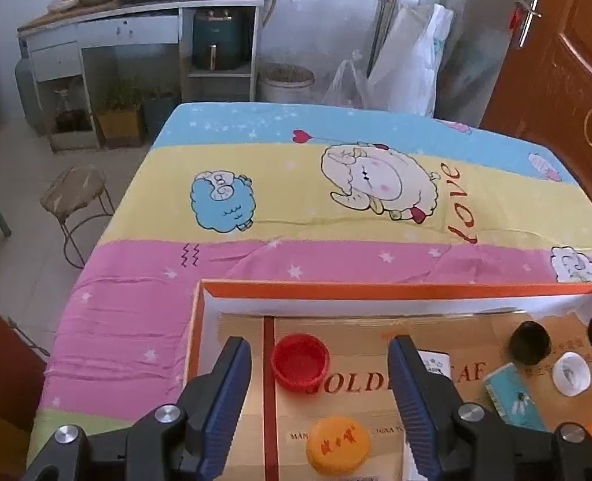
The spot at pixel <116, 113> — depth?
I'd say 1.520 m.
Please tell me the depth of the spot at pixel <566, 38> as seen from the camera.
Close to 0.544 m.
dist the orange-rimmed cardboard tray located at <383, 290> to the spot at pixel <250, 88>?
Roughly 1.539 m in a straight line.
What is the distance between the camera and the orange-rimmed cardboard tray located at <383, 290>?
0.192 m, roughly.
Estimate how far the spot at pixel <461, 51> lies from the spot at pixel <566, 38> in the physical scene.
Looks like 0.853 m.
How far does the camera sit from the spot at pixel <452, 232>?
I'd say 0.273 m.
What's the depth of the spot at pixel <181, 45> in this frame?
It's 1.323 m away.
